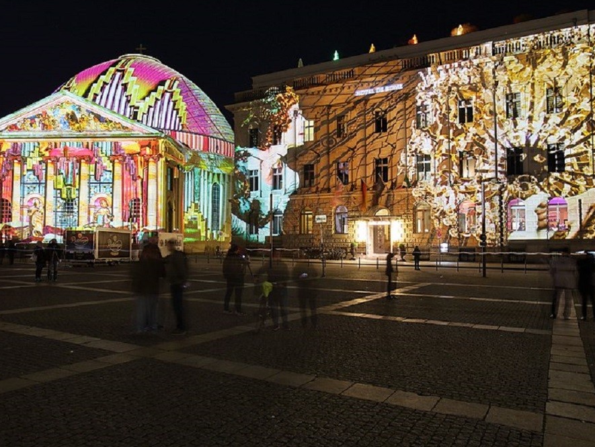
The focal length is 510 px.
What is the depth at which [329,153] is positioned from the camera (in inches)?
1930

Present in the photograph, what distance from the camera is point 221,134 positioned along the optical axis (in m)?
78.1

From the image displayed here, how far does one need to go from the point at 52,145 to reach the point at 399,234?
140 ft

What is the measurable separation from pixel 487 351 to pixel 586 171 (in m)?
34.8

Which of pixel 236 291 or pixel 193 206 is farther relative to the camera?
pixel 193 206

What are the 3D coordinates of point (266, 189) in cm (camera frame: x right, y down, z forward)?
(-319, -351, 5276)

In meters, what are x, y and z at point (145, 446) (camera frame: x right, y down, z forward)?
(-1.46, 2.14, 4.93)

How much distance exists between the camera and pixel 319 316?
43.0 feet

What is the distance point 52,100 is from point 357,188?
1478 inches

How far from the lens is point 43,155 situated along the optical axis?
6094cm

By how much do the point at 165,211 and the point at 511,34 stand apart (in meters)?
42.1

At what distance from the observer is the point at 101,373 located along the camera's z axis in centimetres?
760

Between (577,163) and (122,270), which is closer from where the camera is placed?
(122,270)

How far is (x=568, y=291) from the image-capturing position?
42.5ft

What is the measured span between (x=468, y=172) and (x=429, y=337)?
114 feet

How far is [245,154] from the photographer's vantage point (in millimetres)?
54154

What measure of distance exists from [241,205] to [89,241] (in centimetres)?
1902

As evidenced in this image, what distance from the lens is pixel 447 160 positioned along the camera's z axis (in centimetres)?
4307

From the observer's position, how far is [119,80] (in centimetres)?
7213

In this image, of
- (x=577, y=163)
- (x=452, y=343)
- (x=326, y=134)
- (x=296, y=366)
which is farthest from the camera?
(x=326, y=134)

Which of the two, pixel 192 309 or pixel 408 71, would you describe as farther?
pixel 408 71

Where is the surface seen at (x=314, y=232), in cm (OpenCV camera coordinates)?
(168, 87, 4873)

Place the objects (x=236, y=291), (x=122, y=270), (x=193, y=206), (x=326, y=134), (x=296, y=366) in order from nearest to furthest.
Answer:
(x=296, y=366) → (x=236, y=291) → (x=122, y=270) → (x=326, y=134) → (x=193, y=206)
